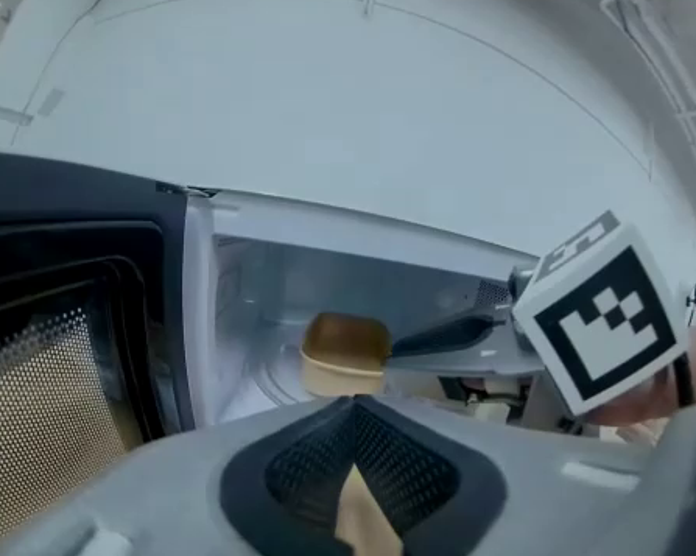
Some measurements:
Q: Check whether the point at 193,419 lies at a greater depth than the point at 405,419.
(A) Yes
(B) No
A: A
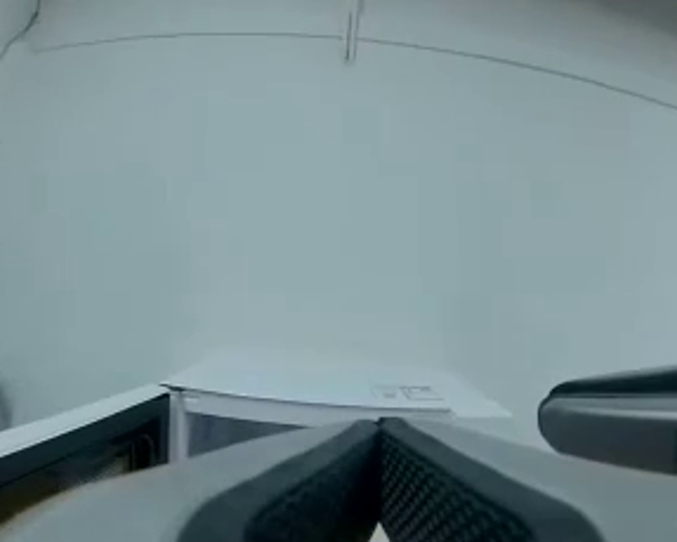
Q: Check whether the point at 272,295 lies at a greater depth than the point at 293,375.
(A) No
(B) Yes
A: B
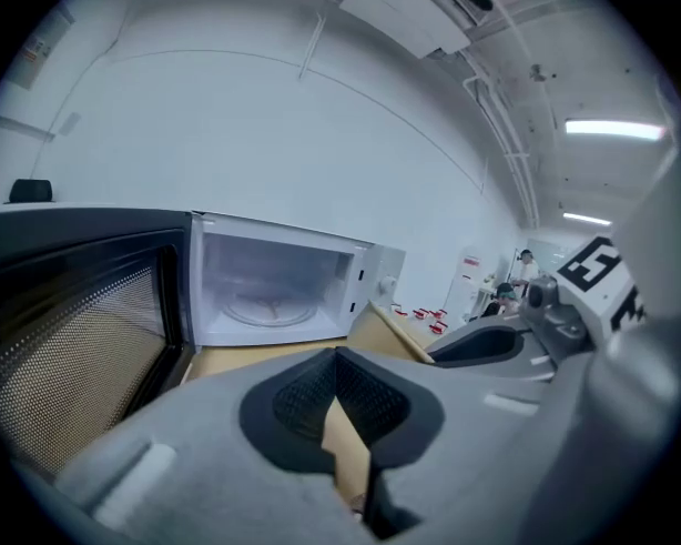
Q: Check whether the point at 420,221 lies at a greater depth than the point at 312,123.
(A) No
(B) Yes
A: B
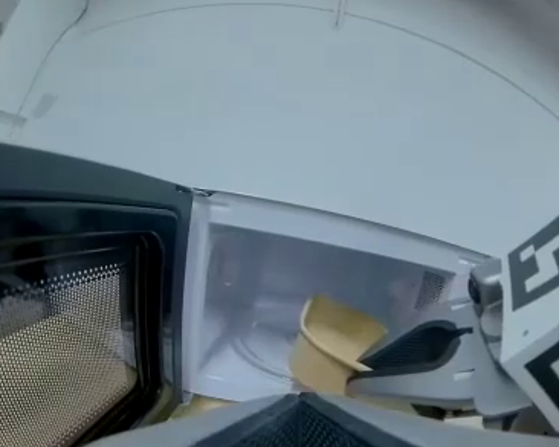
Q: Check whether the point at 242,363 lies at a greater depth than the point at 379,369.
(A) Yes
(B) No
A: A
